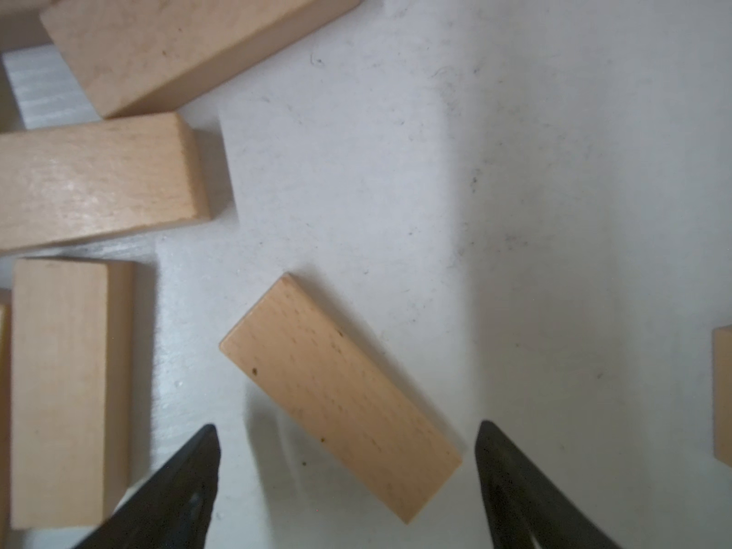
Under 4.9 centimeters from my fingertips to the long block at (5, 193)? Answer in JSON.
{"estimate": false}
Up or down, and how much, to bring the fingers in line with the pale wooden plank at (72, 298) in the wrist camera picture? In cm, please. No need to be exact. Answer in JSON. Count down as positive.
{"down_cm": -4}
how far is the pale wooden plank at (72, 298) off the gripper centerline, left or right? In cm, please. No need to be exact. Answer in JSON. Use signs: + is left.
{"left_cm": 8}
